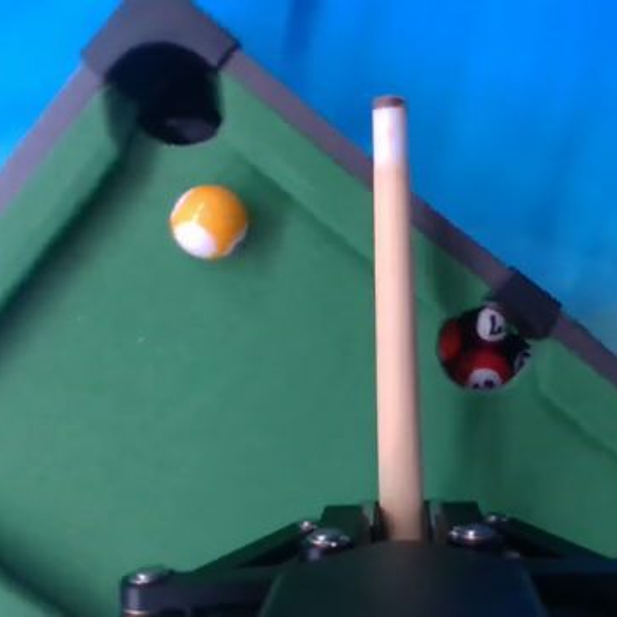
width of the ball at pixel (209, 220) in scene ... 2.4 centimeters
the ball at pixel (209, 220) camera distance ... 25.2 centimeters
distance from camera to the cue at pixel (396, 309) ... 17.6 centimeters
